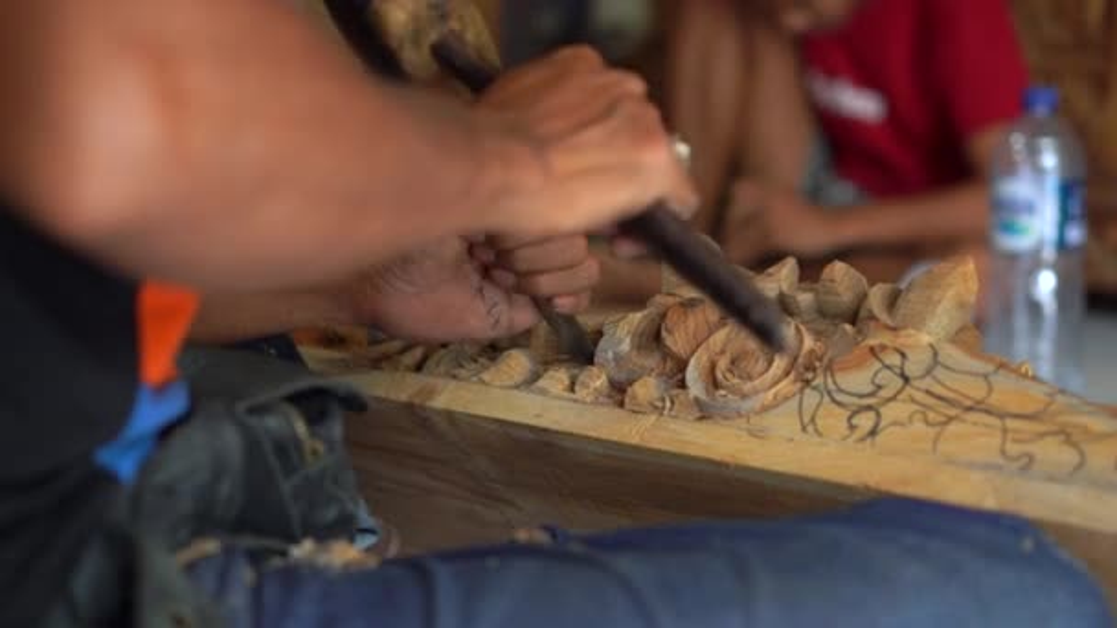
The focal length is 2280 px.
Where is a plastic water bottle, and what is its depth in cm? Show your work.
Pixel: (1037, 245)
Endpoints: (1037, 87), (1040, 377)
Size in the image = √((1040 - 1037)² + (377 - 87)²) = 290 px
True size ≈ 24.1 cm
Depth = focal length × true size / size in the image = 2280 × 24.1 / 290 = 189.5 cm
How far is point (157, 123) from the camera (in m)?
0.790
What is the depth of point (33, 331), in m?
0.833
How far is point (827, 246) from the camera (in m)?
1.934
